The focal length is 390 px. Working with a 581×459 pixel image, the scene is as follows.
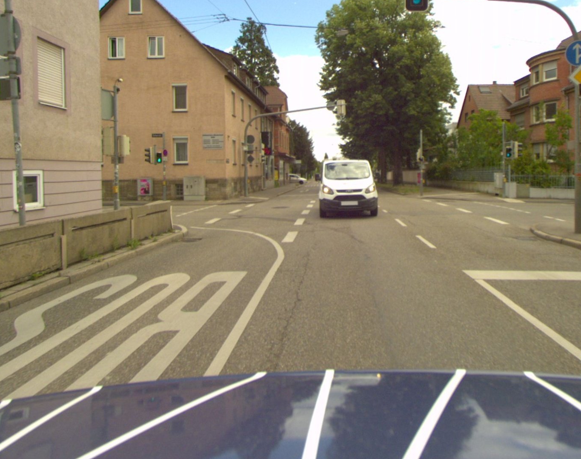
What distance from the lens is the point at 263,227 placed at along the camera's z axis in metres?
12.4

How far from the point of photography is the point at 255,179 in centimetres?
3000

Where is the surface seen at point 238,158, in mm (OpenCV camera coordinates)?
(-3181, -4539, 24691)

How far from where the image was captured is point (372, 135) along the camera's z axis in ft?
105

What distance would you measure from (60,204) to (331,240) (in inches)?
242

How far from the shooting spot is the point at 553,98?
2394 cm

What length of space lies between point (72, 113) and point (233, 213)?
26.9 feet

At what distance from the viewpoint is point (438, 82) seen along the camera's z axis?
26.5m

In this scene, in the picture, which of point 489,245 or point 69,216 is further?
point 69,216

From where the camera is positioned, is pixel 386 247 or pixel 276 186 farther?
pixel 276 186

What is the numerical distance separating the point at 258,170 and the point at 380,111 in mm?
12067

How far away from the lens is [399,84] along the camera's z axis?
2935 centimetres

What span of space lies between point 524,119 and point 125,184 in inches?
1200

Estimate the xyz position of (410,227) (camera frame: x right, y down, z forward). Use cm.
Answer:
(354, -6, 1100)

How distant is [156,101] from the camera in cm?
2213

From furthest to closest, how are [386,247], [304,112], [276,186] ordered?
[276,186]
[304,112]
[386,247]

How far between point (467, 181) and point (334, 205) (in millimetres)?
19666

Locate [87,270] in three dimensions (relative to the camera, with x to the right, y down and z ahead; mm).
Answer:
(-3433, 652, 7274)

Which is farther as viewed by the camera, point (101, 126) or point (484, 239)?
point (101, 126)

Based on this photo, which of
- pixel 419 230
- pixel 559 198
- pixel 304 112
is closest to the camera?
pixel 419 230

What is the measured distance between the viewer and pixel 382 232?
10.2 m

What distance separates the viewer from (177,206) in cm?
2096

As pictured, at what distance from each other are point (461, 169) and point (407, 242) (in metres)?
24.0
